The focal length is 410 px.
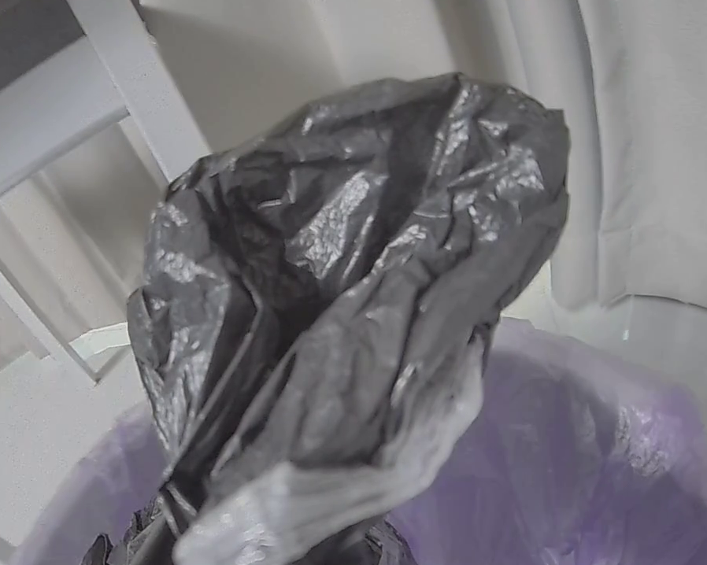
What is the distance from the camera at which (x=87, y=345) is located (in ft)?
2.216

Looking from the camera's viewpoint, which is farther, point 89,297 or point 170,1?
point 89,297

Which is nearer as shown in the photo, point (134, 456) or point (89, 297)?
point (134, 456)

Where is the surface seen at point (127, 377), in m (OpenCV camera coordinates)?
(-0.359, 0.161, 0.587)

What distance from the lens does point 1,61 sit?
0.365 feet

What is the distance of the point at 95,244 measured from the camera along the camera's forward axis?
56.5 centimetres

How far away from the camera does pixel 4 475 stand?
1.481 feet

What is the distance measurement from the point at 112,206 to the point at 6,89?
1.648ft

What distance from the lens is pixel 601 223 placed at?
0.337m

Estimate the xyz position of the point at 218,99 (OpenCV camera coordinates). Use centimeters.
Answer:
(-11.7, -17.0, 33.9)

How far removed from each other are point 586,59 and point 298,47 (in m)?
0.242

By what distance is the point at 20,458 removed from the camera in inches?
18.80

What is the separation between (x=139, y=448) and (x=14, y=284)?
507 millimetres

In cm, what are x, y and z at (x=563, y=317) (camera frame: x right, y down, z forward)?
(22.2, 3.7, 42.8)

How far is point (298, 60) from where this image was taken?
35.4cm

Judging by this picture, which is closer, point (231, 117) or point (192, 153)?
point (192, 153)

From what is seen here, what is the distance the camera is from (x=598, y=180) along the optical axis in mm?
314

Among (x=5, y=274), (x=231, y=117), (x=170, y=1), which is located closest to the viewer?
(x=170, y=1)

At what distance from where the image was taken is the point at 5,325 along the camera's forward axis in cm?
69.7

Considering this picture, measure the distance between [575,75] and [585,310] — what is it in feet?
0.783

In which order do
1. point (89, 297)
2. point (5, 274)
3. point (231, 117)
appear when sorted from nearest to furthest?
1. point (231, 117)
2. point (5, 274)
3. point (89, 297)

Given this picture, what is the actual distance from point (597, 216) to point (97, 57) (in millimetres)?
372

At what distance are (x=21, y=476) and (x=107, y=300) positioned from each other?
335 millimetres
